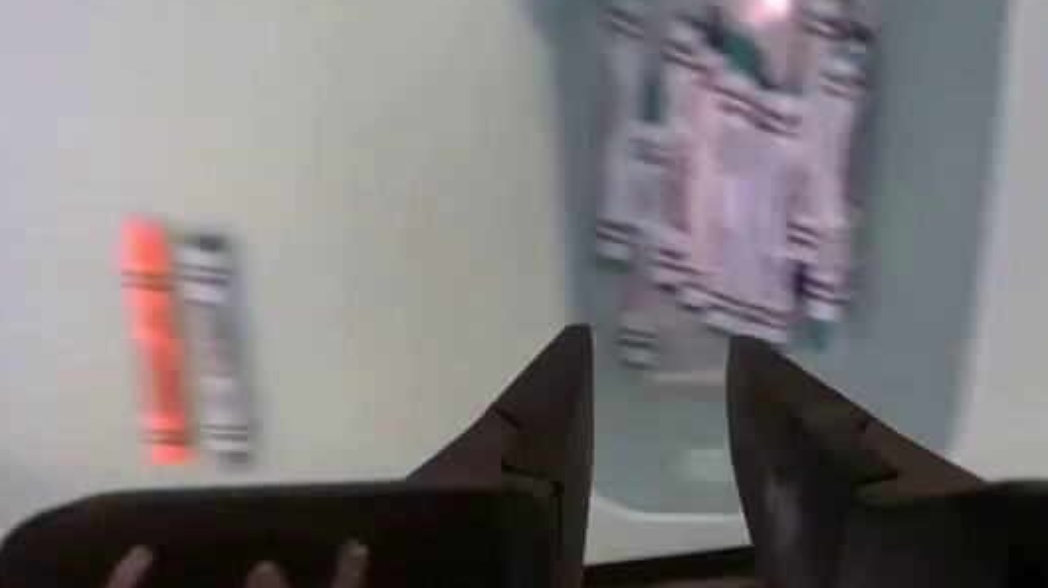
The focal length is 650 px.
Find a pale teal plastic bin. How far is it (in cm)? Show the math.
Position in the image: (936, 193)
Endpoints: (565, 203), (983, 203)
Size in the image = 983 - 565 = 418 px
True size ≈ 13.4 cm
Distance from the camera = focal length · true size / size in the image = 650 · 13.4 / 418 = 20.8 cm
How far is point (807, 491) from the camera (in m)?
0.071
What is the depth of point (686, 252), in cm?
20.3
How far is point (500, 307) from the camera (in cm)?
22.3
